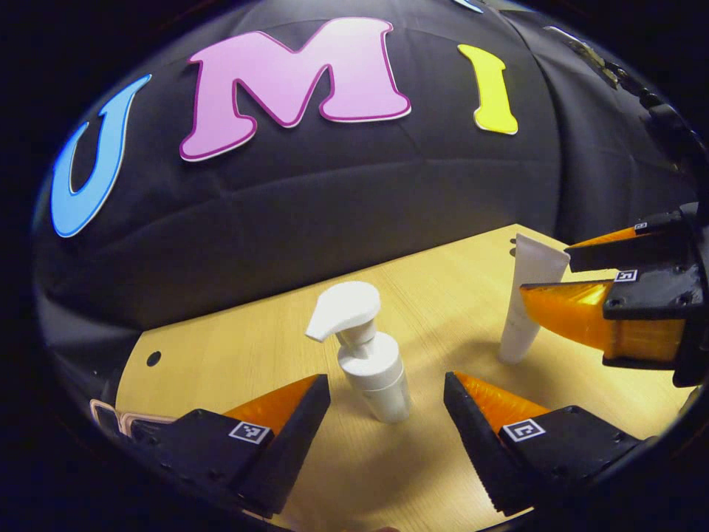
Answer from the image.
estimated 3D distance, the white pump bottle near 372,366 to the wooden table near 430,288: 308 millimetres
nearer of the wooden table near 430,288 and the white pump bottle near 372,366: the white pump bottle
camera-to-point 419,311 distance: 382 millimetres
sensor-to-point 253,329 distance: 421 millimetres
